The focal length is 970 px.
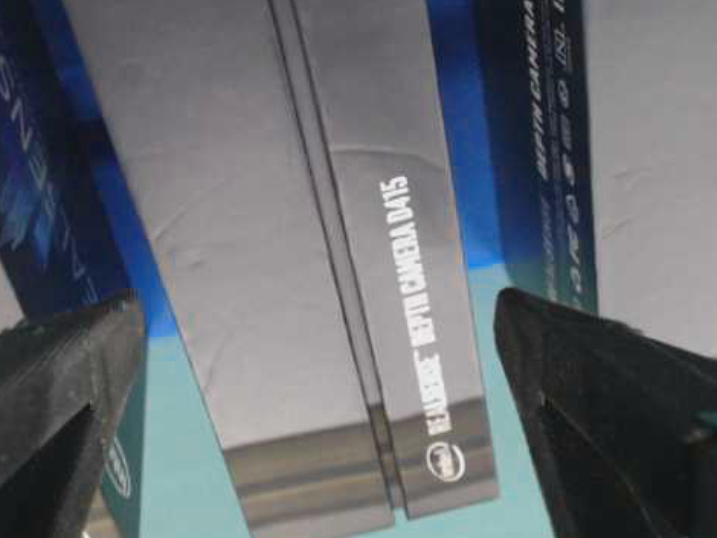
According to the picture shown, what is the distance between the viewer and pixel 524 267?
25.5cm

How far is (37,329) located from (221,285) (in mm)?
40

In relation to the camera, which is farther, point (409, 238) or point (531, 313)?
point (409, 238)

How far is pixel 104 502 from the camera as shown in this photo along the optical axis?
0.198 m

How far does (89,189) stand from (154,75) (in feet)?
0.341

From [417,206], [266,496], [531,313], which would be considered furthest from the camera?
[266,496]

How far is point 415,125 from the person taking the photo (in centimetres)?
16.3

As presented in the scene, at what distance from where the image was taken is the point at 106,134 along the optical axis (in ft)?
0.820

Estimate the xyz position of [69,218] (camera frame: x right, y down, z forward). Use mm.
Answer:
(-66, -12, 221)

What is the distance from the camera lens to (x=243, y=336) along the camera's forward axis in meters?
0.181

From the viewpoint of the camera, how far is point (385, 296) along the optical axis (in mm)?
180

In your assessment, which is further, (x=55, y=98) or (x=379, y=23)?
(x=55, y=98)

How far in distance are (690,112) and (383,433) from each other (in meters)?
0.085

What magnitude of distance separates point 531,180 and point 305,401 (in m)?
0.075

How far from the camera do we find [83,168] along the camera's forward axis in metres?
0.247

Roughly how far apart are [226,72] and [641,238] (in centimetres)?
8.2

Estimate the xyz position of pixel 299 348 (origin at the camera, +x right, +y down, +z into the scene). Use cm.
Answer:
(-1.1, 1.5, 18.4)

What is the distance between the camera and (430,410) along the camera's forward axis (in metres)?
0.196

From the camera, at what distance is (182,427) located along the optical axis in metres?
0.327

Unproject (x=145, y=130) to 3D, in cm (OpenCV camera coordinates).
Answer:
(-3.4, -2.3, 15.6)

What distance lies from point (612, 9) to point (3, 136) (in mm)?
113

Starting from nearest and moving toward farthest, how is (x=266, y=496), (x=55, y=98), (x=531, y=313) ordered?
(x=531, y=313) → (x=266, y=496) → (x=55, y=98)

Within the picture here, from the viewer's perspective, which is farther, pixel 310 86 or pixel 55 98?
pixel 55 98
